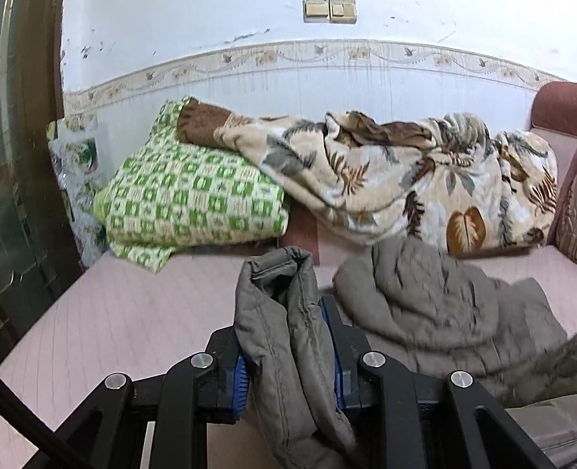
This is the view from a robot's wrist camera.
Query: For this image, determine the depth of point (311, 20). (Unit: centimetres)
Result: Looks like 75.1 cm.
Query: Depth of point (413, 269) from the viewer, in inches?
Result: Depth: 16.8 in.
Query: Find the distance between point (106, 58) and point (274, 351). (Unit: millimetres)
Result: I'd say 1247 mm.
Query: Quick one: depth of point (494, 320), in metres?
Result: It's 0.340 m away.
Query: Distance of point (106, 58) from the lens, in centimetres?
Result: The camera is 81.6 cm from point (106, 58).
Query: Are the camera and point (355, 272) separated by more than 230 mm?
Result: yes
